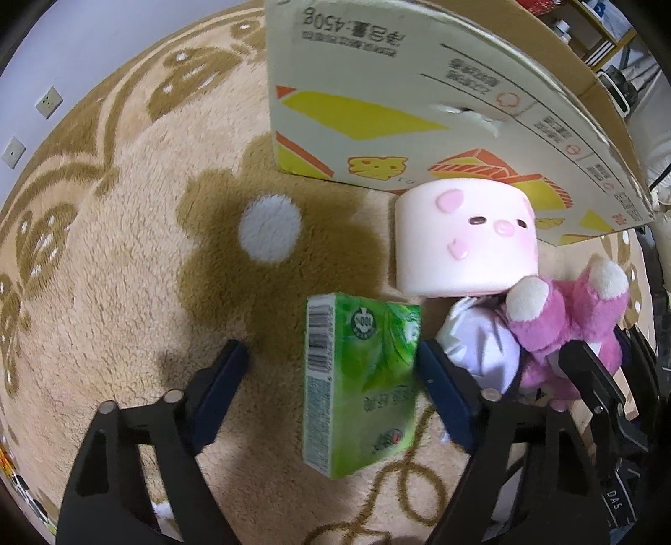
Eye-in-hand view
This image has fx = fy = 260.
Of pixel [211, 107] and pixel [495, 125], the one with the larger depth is pixel [211, 107].
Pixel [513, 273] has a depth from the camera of 9 cm.
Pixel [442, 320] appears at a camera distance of 14 cm.
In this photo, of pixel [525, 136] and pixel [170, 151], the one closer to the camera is pixel [525, 136].
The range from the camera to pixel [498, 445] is 5 cm.
